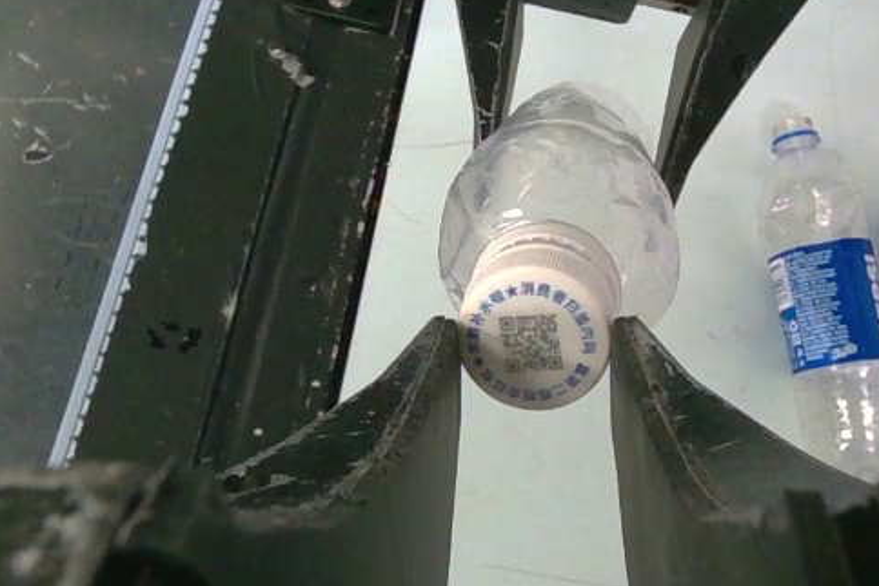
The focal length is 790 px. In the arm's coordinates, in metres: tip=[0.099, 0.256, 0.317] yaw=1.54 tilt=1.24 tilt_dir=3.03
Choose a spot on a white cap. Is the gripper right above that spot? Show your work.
White cap: at (540, 296)
Going straight down, the gripper lands at: (534, 332)
Offset right in the image ≈ -0.001 m
Offset up in the image ≈ 0.005 m
Image right, in the arm's axes = (cos(yaw), sin(yaw)) = (cos(1.54), sin(1.54)) = (0.031, 1.000)
Image up, in the arm's axes = (-sin(yaw), cos(yaw)) = (-1.000, 0.031)
Move = offset right × image right + offset up × image up = -0.001 × (0.031, 1.000) + 0.005 × (-1.000, 0.031) = (-0.005, -0.001) m
Goal = tip + move = (0.099, 0.256) + (-0.005, -0.001) = (0.094, 0.255) m
Length of the move = √((-0.005)² + (-0.001)²) = 0.005 m
Lined up (within 0.02 m)? 0.005 < 0.02, so yes
